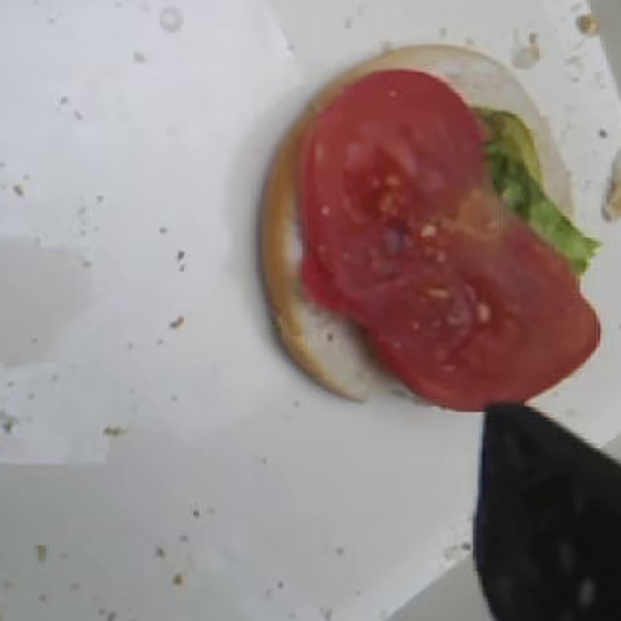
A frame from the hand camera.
Q1. What distance is the white tray located at (187,8) from the camera at, in mm? No need to be exact. Reply in plain English.
A1. The z-distance from the camera to the white tray located at (187,8) is 223 millimetres.

Q2. Sideways and up-down adjustment to point the claw at the white tray located at (187,8), in mm? No need to be exact. Reply in plain English.
A2. To aim the arm at the white tray located at (187,8), jog it 1 millimetre left and 44 millimetres up.

